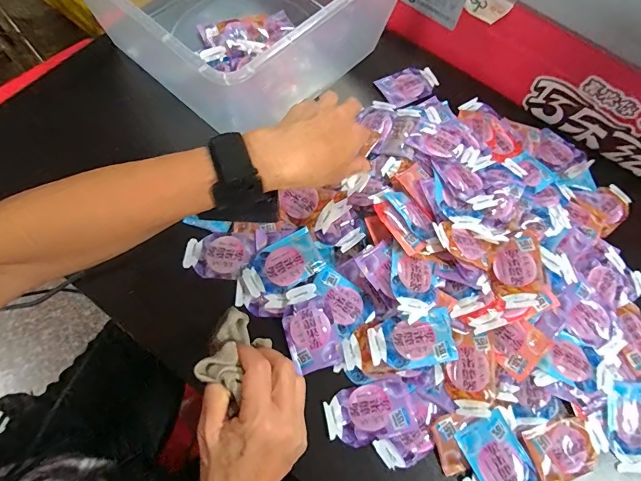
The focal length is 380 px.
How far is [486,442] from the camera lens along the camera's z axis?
0.332m

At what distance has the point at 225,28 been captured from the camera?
1.594 feet

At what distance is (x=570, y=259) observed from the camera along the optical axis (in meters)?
0.385

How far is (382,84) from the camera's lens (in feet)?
1.592

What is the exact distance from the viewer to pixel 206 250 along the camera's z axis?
15.11 inches

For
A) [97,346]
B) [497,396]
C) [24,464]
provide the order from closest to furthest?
[497,396], [24,464], [97,346]

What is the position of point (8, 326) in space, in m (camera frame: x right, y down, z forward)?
(-0.822, 0.227, 1.000)

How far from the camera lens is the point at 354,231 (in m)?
0.390

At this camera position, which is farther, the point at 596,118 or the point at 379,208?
the point at 596,118

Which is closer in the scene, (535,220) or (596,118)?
(535,220)

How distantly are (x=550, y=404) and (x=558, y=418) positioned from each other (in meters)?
0.014

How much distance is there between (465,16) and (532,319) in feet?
1.188

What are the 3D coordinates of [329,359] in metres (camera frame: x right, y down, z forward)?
(0.009, 0.111, 0.355)

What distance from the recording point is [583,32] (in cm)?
41.1

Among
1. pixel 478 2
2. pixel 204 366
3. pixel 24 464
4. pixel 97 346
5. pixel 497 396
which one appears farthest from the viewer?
pixel 97 346

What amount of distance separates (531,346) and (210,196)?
30.8 centimetres

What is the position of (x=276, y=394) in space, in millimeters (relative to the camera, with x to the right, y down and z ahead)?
(-35, 124, 305)

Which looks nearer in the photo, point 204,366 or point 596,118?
point 204,366

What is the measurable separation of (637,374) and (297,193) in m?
0.376

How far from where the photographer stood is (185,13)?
19.61 inches

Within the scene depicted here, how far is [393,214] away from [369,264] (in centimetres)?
5.9

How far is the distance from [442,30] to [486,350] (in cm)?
40.1

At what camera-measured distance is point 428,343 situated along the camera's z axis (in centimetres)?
34.5
